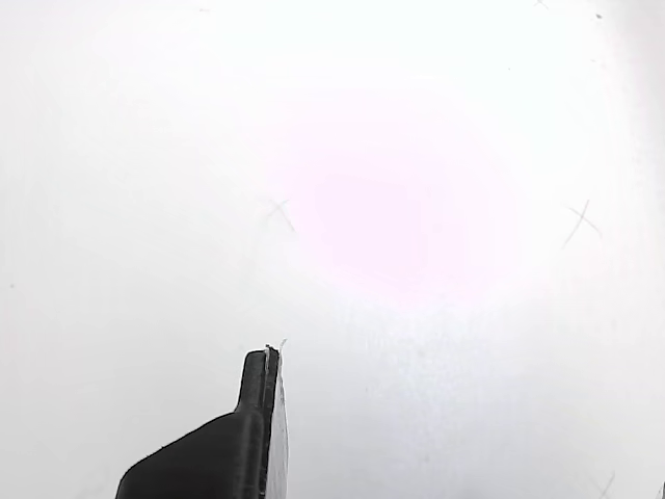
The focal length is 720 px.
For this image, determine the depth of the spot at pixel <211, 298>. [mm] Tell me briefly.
In this image, the depth of the spot at pixel <211, 298> is roughly 221 millimeters.
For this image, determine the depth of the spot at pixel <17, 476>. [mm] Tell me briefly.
In this image, the depth of the spot at pixel <17, 476> is roughly 193 millimeters.
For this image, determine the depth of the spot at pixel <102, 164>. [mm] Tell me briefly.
In this image, the depth of the spot at pixel <102, 164> is roughly 235 millimeters.
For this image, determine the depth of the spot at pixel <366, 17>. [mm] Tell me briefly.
In this image, the depth of the spot at pixel <366, 17> is roughly 269 millimeters.
